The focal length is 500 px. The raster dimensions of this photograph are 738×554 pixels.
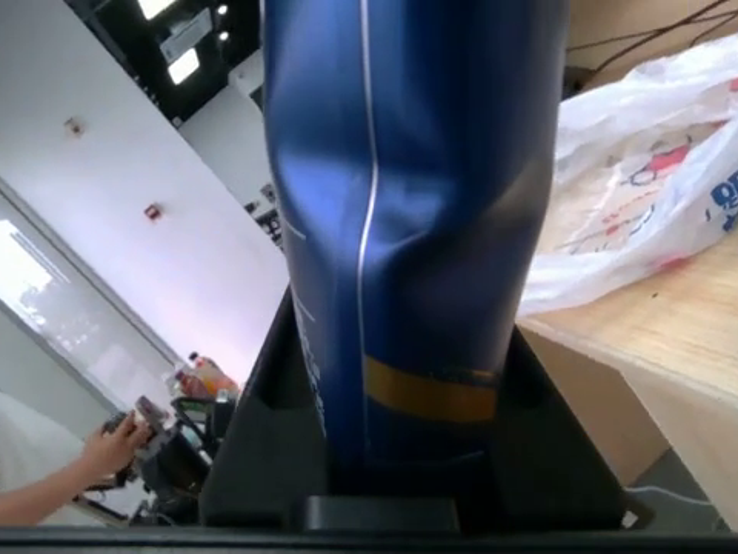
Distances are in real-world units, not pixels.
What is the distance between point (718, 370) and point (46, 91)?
3.934m

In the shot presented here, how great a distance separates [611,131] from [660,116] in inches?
2.24

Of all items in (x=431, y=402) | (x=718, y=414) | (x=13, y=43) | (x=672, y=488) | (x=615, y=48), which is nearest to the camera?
(x=431, y=402)

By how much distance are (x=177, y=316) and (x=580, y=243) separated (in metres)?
3.570

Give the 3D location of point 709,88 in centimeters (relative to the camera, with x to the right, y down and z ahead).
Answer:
(30.0, -16.6, 45.5)

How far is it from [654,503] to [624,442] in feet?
0.500

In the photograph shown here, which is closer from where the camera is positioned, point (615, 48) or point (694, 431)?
point (694, 431)

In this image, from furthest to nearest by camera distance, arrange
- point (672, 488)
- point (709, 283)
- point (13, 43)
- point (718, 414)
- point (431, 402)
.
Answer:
point (13, 43)
point (672, 488)
point (709, 283)
point (718, 414)
point (431, 402)

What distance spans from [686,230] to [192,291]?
3602 millimetres

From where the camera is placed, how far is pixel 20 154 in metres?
3.219

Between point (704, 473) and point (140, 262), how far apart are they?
3670 millimetres

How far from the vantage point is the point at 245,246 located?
368.8cm

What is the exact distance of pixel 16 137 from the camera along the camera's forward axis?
3.198 m

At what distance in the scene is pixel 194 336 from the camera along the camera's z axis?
12.092 feet

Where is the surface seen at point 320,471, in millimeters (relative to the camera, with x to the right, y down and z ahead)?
(-7, 27, 69)

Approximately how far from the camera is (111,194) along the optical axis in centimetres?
340.1

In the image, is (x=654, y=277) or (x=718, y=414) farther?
(x=654, y=277)

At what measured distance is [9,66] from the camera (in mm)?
3132

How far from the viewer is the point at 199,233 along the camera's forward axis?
3.589 meters

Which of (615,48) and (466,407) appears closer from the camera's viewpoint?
(466,407)

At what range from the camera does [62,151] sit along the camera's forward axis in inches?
129.27

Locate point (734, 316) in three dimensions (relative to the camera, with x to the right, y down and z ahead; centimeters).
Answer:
(21.1, 2.3, 30.0)

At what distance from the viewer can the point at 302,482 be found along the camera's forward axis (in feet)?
0.220
